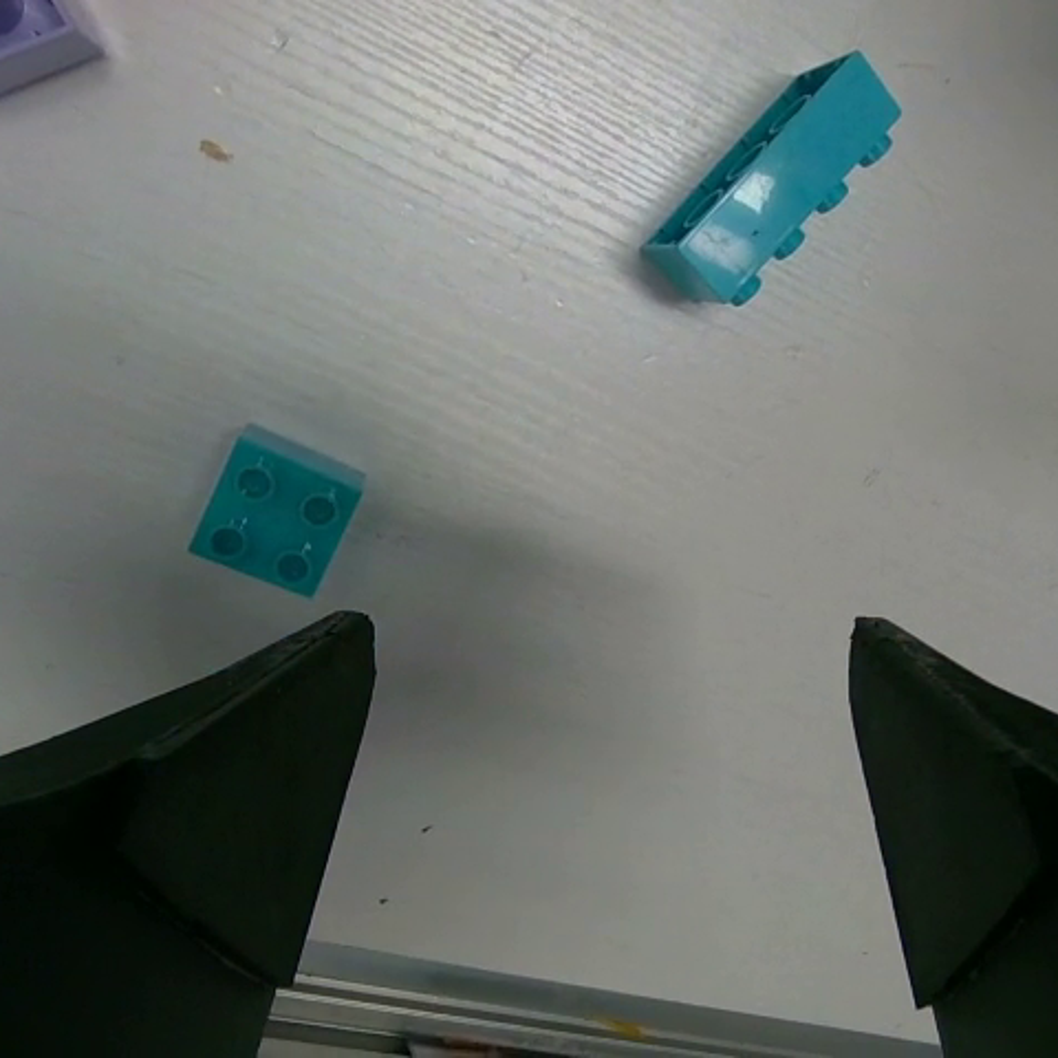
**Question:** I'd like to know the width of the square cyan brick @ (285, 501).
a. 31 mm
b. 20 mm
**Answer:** a

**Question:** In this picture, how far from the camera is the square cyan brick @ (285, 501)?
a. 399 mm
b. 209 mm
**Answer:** b

